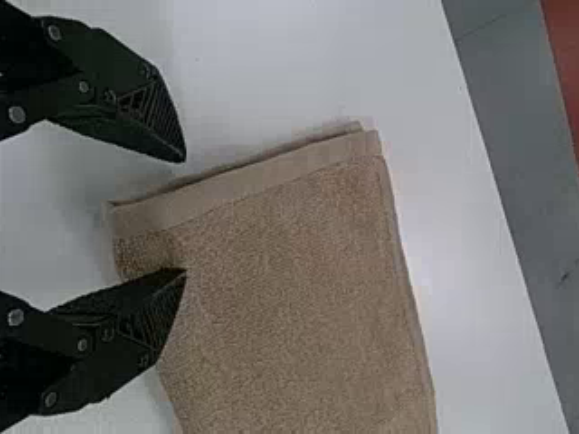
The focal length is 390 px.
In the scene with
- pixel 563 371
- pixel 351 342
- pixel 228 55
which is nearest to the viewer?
pixel 228 55

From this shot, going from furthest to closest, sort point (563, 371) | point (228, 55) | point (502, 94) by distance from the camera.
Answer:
point (563, 371) → point (502, 94) → point (228, 55)

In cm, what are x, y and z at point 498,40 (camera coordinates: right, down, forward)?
(80.4, -68.1, 143.1)

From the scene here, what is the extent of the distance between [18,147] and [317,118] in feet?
0.53

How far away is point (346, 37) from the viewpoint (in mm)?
253

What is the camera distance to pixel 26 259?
20.5cm

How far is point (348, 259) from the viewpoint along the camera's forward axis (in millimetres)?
269

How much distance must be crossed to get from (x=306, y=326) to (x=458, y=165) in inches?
6.79

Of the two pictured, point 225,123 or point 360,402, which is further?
point 360,402

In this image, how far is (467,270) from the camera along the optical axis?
320mm

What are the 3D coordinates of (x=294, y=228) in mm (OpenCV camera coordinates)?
(3, 7, 250)

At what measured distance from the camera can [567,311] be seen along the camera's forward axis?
181.8 centimetres

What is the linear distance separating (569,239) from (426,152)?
1.94 meters

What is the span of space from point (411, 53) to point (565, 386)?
230.6 cm

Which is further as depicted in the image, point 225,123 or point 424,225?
point 424,225

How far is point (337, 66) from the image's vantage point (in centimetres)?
25.3

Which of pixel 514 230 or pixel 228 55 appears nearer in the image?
pixel 228 55

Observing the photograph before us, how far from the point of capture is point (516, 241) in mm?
1589

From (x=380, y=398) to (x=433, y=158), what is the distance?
0.19 metres

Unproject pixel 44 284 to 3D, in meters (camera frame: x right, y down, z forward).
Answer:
(-0.124, 0.034, 0.209)

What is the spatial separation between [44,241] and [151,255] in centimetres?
5.1

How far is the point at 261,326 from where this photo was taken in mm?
247

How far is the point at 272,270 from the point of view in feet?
0.81
